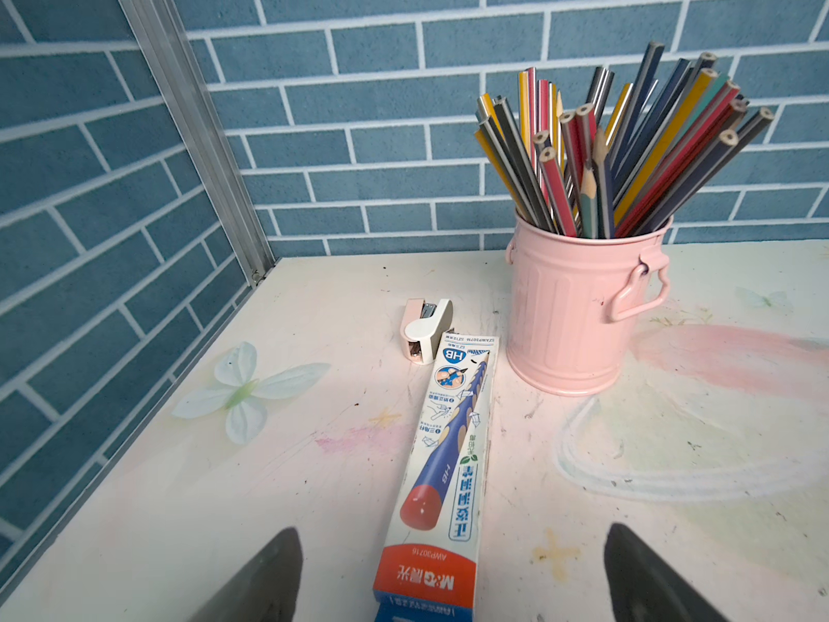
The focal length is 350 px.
the pink pencil cup at column 579, row 281 relative to gripper = Right: 72 mm, up: 24 mm and forward: 125 mm.
